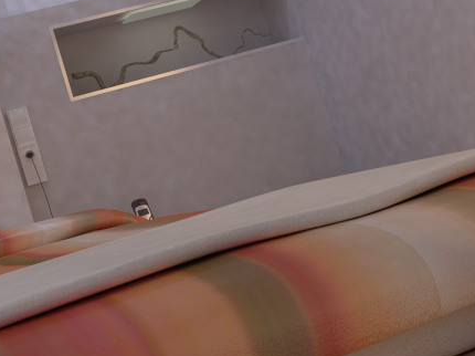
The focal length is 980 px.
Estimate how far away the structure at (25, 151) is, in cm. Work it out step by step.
Opposite edges: (15, 109), (38, 183)
Real size ≈ 29.0 cm
Size in the image = sqrt((38 - 15)^2 + (183 - 109)^2) = 77 px
Distance from the camera = focal length * real size / size in the image = 980 * 29.0 / 77 = 369.1 cm
